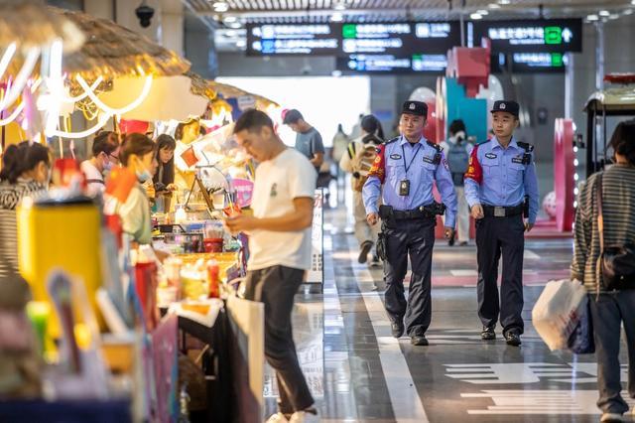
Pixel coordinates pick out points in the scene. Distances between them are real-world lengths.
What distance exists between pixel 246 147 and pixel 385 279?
16.8 ft

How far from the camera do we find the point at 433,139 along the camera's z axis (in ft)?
98.0

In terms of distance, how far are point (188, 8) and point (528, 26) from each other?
267 inches

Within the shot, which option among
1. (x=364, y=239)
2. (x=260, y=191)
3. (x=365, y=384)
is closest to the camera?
(x=260, y=191)

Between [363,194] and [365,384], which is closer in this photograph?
[365,384]

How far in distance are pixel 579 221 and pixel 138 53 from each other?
10.2 ft

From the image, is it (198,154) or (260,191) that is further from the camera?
(198,154)

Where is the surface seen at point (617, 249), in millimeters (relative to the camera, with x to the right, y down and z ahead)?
(1668, 212, 9693)

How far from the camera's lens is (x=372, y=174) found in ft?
46.4

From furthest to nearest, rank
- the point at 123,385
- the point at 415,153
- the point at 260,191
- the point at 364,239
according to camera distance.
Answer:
the point at 364,239, the point at 415,153, the point at 260,191, the point at 123,385

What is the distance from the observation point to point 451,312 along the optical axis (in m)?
16.7

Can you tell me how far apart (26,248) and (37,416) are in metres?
0.81

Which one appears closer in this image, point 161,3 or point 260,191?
point 260,191

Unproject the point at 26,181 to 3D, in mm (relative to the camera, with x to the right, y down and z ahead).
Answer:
(-1578, -164, 9454)

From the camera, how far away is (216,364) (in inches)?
367

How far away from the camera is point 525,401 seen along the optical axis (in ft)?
36.1

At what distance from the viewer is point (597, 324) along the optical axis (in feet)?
32.4

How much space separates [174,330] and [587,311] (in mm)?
2677

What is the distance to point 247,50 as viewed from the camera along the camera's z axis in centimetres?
3127

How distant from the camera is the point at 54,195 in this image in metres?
6.50

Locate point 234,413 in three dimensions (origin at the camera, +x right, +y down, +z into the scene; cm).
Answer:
(-44, 107, 921)

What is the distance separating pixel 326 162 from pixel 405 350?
28861 millimetres

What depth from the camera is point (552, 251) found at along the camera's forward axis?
25.3 m
